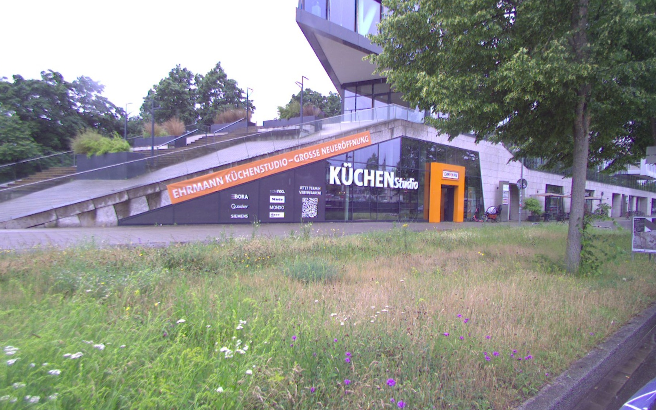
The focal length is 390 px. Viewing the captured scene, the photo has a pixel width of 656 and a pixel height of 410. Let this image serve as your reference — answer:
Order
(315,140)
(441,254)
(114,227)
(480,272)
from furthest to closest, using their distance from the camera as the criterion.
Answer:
1. (315,140)
2. (114,227)
3. (441,254)
4. (480,272)

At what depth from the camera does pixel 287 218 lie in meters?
19.7

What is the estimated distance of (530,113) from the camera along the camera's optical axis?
9381mm

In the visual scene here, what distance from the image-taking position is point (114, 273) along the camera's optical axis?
4.88 metres

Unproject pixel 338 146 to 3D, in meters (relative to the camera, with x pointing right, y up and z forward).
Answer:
(0.57, 3.11, 21.61)

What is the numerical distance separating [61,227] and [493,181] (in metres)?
30.6

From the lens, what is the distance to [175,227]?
15.2 meters

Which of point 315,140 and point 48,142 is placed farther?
point 48,142

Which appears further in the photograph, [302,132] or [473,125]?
[302,132]

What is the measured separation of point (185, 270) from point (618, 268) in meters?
8.64

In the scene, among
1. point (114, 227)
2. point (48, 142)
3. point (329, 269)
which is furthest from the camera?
point (48, 142)

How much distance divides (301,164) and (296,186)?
3.67 feet

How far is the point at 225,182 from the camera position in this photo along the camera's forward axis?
17.6m

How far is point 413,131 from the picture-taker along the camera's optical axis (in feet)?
83.6

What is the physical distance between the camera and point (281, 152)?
19303 mm

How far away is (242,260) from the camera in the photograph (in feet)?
24.1

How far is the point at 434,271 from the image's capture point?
6.29 m

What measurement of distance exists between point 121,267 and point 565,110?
8.18 m

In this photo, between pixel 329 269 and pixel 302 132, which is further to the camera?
pixel 302 132

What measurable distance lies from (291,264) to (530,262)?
18.0 ft

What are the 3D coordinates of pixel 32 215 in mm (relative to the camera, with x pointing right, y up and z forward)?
(-10190, -339, 13305)

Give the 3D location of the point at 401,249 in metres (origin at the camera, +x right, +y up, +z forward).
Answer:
(1.78, -1.06, 9.50)

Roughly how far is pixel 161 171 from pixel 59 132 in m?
24.6
